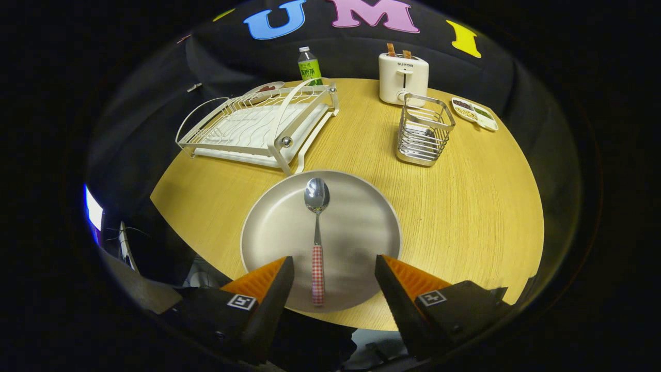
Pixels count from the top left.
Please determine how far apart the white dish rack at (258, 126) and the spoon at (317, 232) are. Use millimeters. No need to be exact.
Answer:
341 mm
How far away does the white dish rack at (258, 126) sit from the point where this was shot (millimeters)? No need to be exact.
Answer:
366 mm
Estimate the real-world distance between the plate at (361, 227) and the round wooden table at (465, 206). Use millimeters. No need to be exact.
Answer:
162 mm
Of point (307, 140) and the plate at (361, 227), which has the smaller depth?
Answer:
the plate at (361, 227)
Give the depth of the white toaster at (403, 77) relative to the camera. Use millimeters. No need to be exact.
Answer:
273 mm
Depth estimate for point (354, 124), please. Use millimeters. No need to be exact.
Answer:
337 mm
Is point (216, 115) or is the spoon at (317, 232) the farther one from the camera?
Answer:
point (216, 115)
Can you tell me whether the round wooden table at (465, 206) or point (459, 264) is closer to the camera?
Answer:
point (459, 264)
